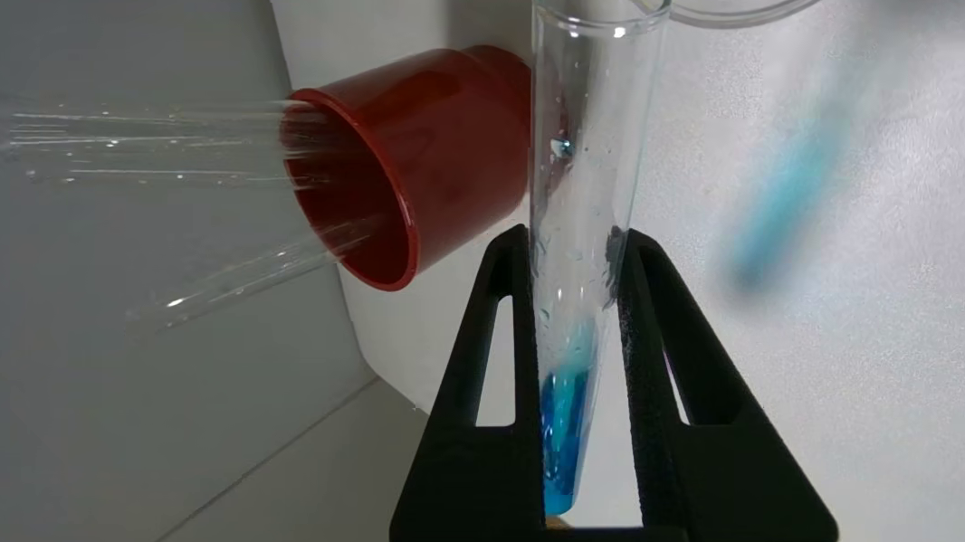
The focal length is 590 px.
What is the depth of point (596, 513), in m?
0.40
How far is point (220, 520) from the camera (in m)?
0.51
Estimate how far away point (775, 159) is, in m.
0.20
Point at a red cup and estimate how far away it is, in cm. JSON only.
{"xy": [428, 128], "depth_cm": 20.5}
